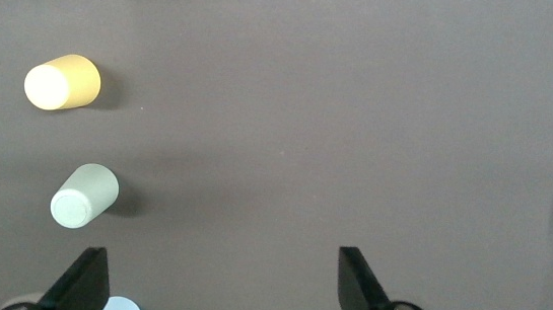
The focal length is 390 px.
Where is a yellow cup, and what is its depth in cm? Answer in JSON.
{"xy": [63, 83], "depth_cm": 48.6}
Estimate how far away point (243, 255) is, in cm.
62.6
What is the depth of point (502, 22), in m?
0.550
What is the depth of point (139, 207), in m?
0.609
